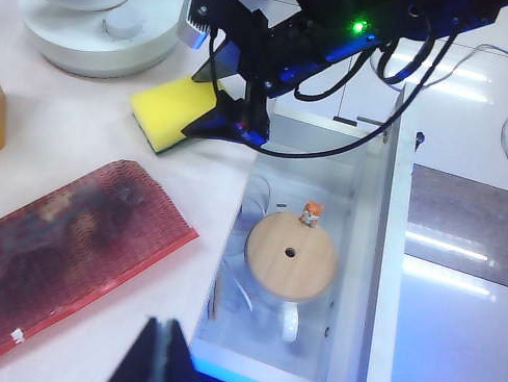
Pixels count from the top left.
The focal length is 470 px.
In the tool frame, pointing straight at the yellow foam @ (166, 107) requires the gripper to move down.
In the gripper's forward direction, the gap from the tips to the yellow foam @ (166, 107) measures 39.2 centimeters.
